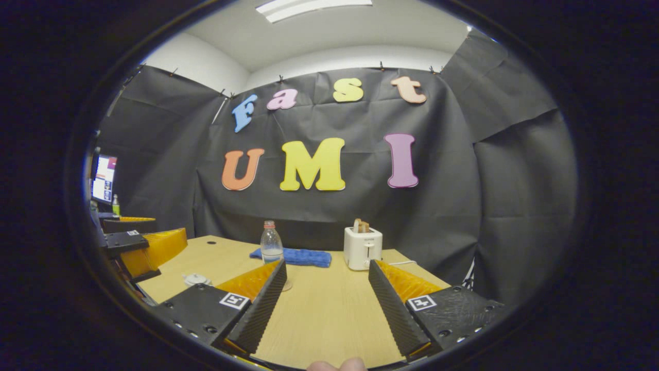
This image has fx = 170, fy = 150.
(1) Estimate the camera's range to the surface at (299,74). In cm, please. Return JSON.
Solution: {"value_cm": 114.9}
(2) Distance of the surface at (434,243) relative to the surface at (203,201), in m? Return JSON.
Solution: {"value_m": 1.593}
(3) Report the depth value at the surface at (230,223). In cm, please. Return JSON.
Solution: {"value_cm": 92.1}
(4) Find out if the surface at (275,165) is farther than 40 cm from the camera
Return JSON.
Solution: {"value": true}
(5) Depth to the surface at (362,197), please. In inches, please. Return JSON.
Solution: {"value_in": 31.0}
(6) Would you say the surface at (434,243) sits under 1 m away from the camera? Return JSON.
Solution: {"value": true}
